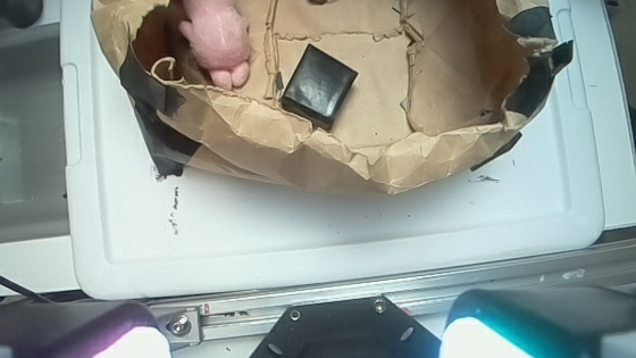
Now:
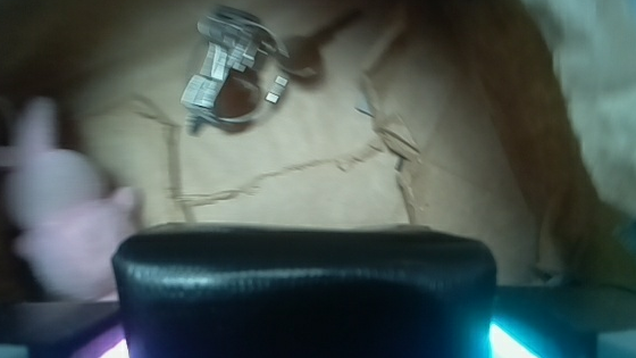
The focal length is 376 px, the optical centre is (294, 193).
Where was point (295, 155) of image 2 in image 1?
[349, 24]
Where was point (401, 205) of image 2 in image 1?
[405, 68]
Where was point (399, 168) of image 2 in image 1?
[409, 46]
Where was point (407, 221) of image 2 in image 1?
[407, 78]
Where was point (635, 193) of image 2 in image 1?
[507, 8]
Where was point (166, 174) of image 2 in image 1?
[268, 17]
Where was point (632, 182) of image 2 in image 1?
[506, 3]
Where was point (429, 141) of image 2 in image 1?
[431, 35]
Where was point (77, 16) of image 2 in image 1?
out of view
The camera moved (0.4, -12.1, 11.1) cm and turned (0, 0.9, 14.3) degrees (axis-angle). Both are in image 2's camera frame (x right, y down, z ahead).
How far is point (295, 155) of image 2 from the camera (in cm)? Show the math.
Match in image 1: (349, 24)
Lens distortion: small
With the camera's turn undone = (349, 24) rotated by (0, -0.9, -14.3) degrees = (300, 17)
Disparity in y = 17 - 155 = -138 px
Pixels from centre = 17 - 193 = -176 px
Depth = (focal length * move down - pixels from centre * move ahead) / disparity = (376 * (-12.1) - (-176) * 11.1) / (-138) = (-4549.6 - (-1953.6)) / (-138) = -2596 / (-138) = 18.8 cm
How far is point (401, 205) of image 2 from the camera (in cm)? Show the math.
Match in image 1: (405, 68)
Lens distortion: small
With the camera's turn undone = (405, 68) rotated by (0, -0.9, -14.3) degrees = (365, 46)
Disparity in y = 46 - 205 = -159 px
Pixels from centre = 46 - 193 = -147 px
Depth = (focal length * move down - pixels from centre * move ahead) / disparity = (376 * (-12.1) - (-147) * 11.1) / (-159) = (-4549.6 - (-1631.7)) / (-159) = -2917.9 / (-159) = 18.4 cm
